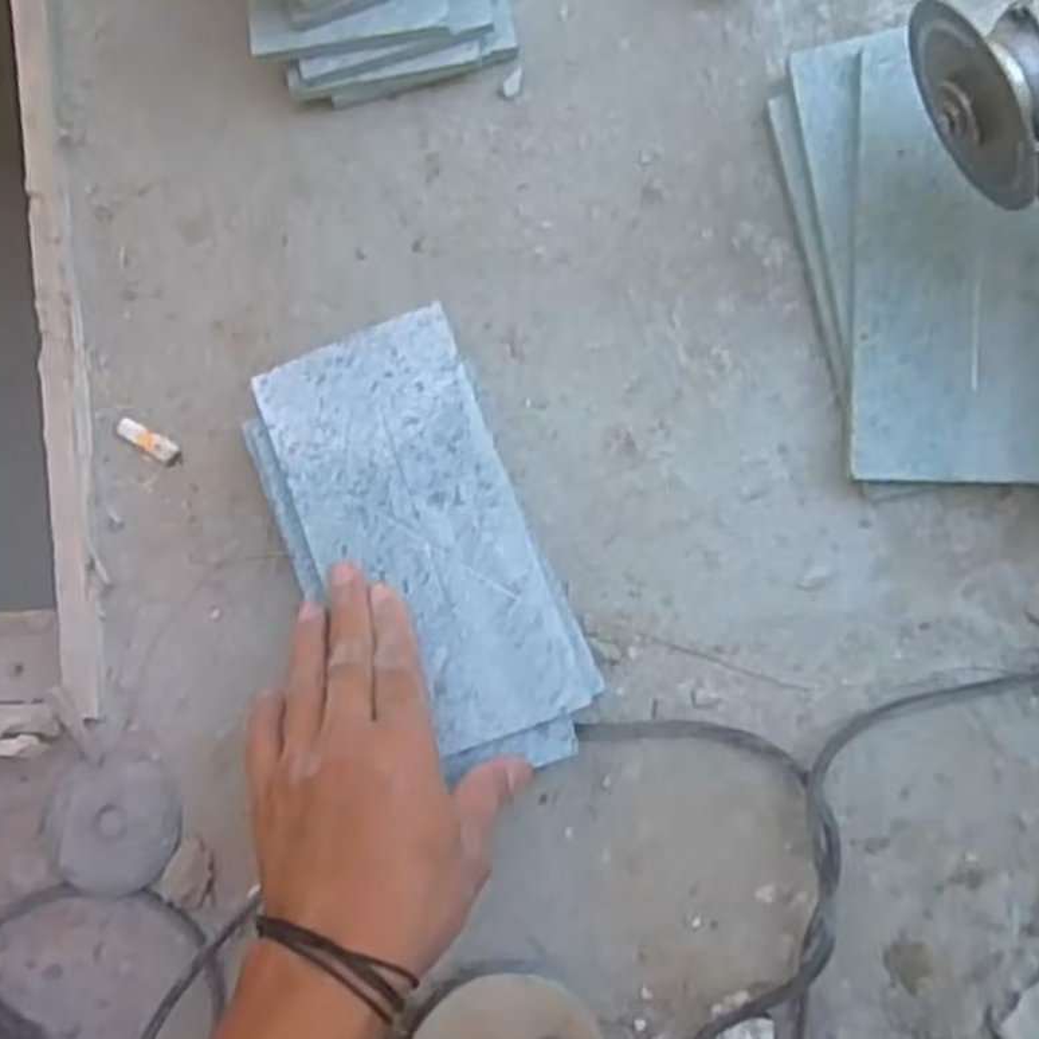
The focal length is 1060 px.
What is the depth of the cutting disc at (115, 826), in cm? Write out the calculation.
Edges: (115, 755), (115, 897)
Physical size ≈ 7.6 cm
Size in the image = 897 - 755 = 142 px
Distance = focal length · physical size / size in the image = 1060 · 7.6 / 142 = 56.7 cm
